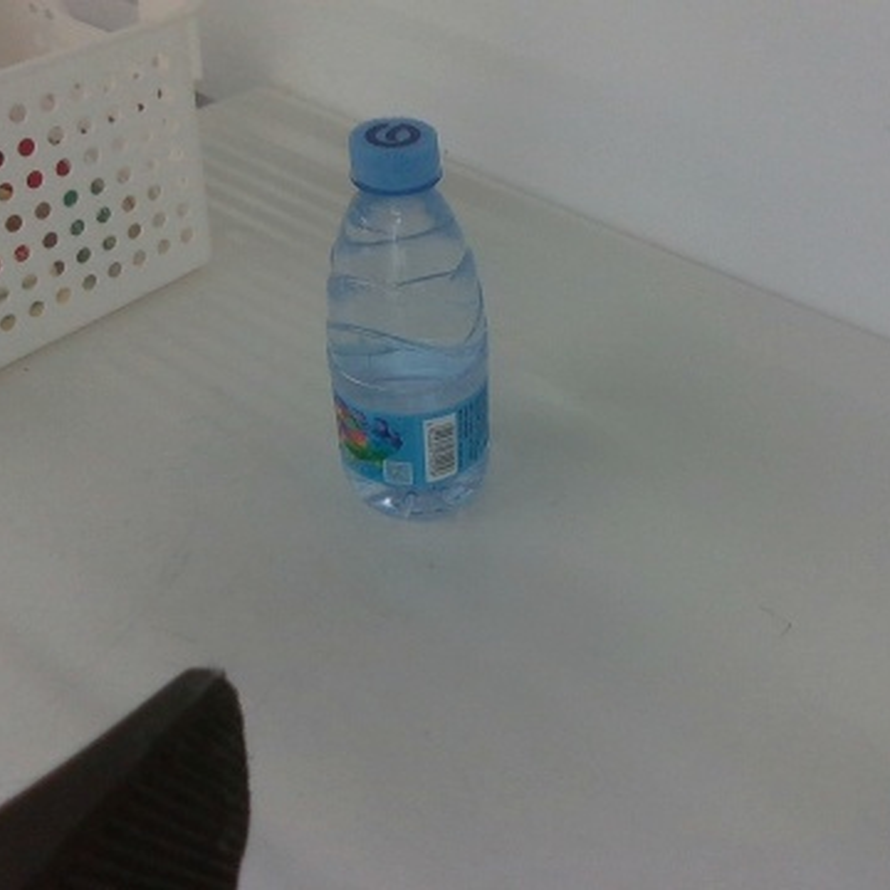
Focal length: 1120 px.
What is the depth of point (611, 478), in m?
0.517
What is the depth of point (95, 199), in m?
0.555
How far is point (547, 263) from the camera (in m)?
0.661
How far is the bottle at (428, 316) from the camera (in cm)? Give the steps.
Actual size ≈ 5.9 cm
Edges: (331, 319), (484, 315)
Size in pixels = √((484 - 331)² + (319 - 315)²) = 153 px
Distance from the camera = focal length · actual size / size in pixels = 1120 · 5.9 / 153 = 43.2 cm
